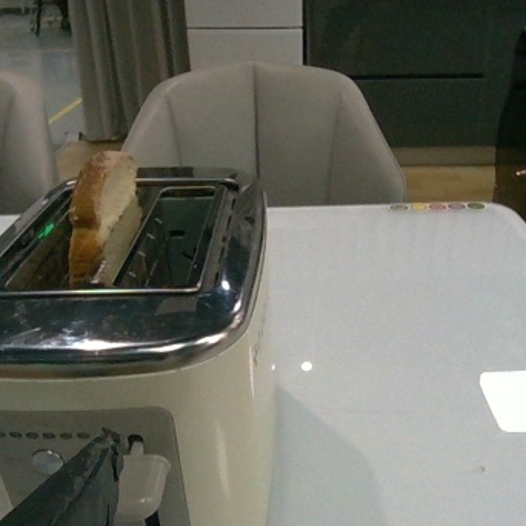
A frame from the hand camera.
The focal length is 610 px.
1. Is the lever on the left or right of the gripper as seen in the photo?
Left.
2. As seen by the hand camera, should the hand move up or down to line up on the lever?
Down.
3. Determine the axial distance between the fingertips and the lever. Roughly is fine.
Roughly 104 mm.
